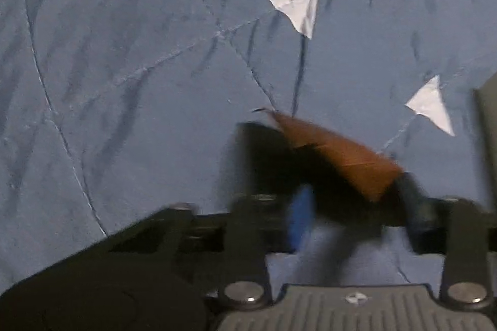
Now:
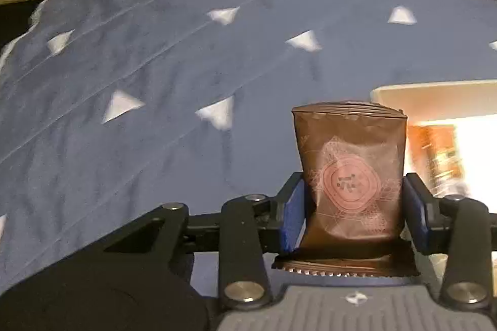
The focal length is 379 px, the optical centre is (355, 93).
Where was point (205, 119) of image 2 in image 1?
[278, 11]
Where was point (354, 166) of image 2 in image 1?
out of view
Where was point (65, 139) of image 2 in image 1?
out of view
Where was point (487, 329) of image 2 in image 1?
on the gripper
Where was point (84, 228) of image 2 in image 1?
[37, 142]
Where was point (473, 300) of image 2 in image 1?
on the gripper
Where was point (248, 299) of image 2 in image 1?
on the gripper
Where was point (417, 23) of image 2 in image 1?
out of view
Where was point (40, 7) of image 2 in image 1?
out of view
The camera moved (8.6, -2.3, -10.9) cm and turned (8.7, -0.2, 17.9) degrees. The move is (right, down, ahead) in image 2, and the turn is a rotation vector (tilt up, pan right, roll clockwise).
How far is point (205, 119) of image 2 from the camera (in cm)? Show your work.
Match in image 1: (278, 11)
Lens distortion: too large to triangulate
Depth ≈ 33.2 cm
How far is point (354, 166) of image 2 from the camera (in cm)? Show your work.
Match in image 1: out of view, so can't triangulate
Depth ≈ 14.3 cm
